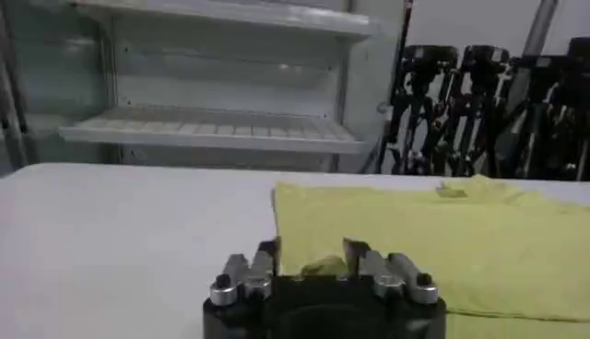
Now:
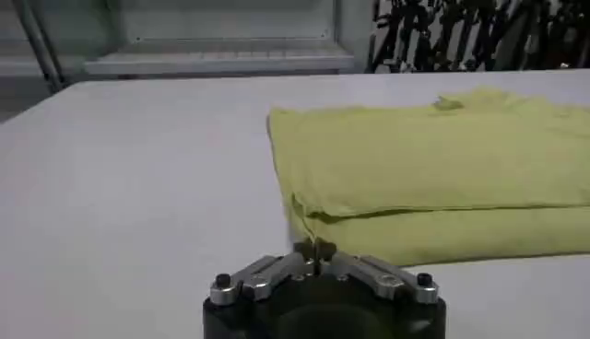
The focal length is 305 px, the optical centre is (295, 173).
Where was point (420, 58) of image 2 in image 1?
[429, 147]
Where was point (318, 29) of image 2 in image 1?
[321, 109]
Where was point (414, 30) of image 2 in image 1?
[423, 120]
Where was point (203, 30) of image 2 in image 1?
[200, 100]
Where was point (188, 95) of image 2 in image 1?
[178, 194]
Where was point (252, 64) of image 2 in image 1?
[251, 141]
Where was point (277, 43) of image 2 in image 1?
[277, 120]
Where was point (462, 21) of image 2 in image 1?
[466, 114]
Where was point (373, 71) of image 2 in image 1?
[375, 154]
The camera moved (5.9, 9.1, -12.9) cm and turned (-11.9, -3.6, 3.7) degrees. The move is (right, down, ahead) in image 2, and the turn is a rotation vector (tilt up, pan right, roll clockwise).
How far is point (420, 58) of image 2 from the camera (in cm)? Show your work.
Same point in image 1: (429, 147)
Lens distortion: small
With the camera's turn undone = (429, 147) rotated by (11.9, 3.6, -3.7) degrees = (455, 69)
Parallax in x = 455 − 420 = 35 px
Pixels from centre = 455 − 295 = 160 px
Depth = (focal length × move right − pixels from centre × move ahead) / parallax = (305 × 5.9 − 160 × (-12.9)) / 35 = (1799.5 − (-2064)) / 35 = 3863.5 / 35 = 110.4 cm
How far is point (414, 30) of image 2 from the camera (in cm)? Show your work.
Same point in image 1: (423, 120)
Lens distortion: small
With the camera's turn undone = (423, 120) rotated by (11.9, 3.6, -3.7) degrees = (449, 39)
Parallax in x = 449 − 414 = 35 px
Pixels from centre = 449 − 295 = 154 px
Depth = (focal length × move right − pixels from centre × move ahead) / parallax = (305 × 5.9 − 154 × (-12.9)) / 35 = (1799.5 − (-1986.6)) / 35 = 3786.1 / 35 = 108.2 cm
